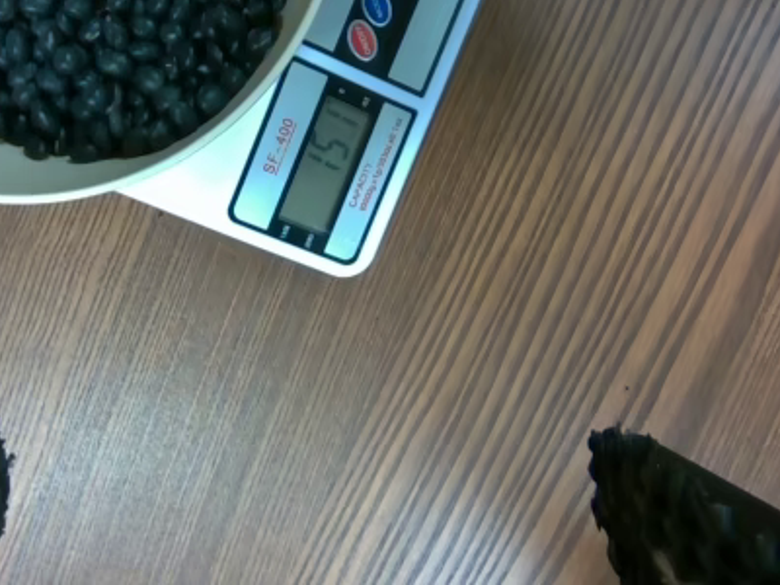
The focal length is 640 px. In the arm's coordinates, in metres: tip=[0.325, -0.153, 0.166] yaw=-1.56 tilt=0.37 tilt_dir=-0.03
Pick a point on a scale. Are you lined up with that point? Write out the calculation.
Scale: pixel (295, 184)
Spot straight below the gripper: (306, 277)
Offset right in the picture ~ -0.005 m
Offset up in the picture ~ 0.040 m
Picture right, in the arm's axes = (cos(yaw), sin(yaw)) = (cos(-1.56), sin(-1.56)) = (0.011, -1.000)
Picture up, in the arm's axes = (-sin(yaw), cos(yaw)) = (1.000, 0.011)
Move = offset right * picture right + offset up * picture up = -0.005 * (0.011, -1.000) + 0.040 * (1.000, 0.011) = (0.040, 0.005) m
Goal = tip + move = (0.325, -0.153) + (0.040, 0.005) = (0.365, -0.148) m
Distance to move = sqrt(0.040**2 + 0.005**2) = 0.040 m
Lined up (within 0.02 m)? 0.040 >= 0.02, so no
